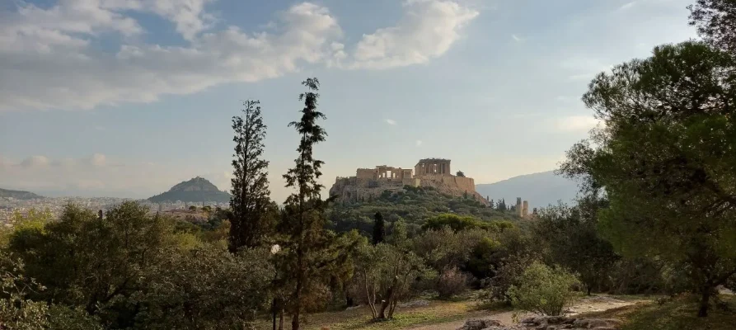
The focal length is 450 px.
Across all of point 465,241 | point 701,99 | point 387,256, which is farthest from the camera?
point 465,241

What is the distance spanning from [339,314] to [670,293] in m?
17.1

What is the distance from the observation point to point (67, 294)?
14656mm

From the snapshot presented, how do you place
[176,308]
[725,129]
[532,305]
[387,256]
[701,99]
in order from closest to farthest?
[725,129] → [701,99] → [176,308] → [532,305] → [387,256]

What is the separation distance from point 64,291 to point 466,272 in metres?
26.2

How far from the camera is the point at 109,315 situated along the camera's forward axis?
14219 mm

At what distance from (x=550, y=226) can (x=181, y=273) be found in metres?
15.2

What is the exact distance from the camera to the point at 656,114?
31.2 feet

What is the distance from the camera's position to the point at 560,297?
15477 millimetres

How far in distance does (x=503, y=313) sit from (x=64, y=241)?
17.9 metres

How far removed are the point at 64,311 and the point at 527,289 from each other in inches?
576

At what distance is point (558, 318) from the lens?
12.9 metres

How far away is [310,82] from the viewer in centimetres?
1697

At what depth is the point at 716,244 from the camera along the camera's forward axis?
9.38m

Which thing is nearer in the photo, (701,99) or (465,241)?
(701,99)

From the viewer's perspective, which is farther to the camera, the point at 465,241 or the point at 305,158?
the point at 465,241

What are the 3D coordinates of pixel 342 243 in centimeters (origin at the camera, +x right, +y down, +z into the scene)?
(-113, 349, 2006)

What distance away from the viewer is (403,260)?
22.1 meters

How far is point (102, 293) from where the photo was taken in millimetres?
15672

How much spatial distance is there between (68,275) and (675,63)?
18.0 metres

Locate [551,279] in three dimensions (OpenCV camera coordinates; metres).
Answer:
(6.65, 4.13, 16.38)

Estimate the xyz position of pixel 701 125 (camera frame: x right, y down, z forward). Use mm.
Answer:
(5600, -657, 7594)

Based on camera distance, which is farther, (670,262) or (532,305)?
(532,305)
